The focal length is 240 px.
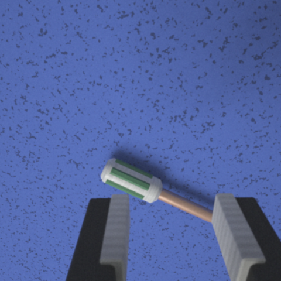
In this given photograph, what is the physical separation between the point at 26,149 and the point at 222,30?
0.160 meters

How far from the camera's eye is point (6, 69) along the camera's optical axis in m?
0.160

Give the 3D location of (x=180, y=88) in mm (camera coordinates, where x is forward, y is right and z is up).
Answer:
(152, 26, 33)

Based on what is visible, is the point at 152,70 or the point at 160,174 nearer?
the point at 152,70

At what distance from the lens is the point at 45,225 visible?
0.216 meters

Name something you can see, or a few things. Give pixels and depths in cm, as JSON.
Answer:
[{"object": "screwdriver", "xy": [148, 188], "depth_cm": 16.4}]

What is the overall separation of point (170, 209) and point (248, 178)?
0.211 ft

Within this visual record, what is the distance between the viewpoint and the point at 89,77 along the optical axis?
15.6cm

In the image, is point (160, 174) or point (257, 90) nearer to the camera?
point (257, 90)

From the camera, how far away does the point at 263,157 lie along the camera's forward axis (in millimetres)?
164

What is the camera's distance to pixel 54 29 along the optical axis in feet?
0.479

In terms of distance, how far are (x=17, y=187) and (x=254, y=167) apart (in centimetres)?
18.8

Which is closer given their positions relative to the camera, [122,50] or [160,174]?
[122,50]

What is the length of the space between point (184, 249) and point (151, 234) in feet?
0.107

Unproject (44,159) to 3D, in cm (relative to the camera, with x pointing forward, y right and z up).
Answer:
(18.7, -7.5, -1.4)

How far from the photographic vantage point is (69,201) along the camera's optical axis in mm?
202

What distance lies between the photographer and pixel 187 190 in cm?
18.3

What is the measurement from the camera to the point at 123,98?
6.25 inches
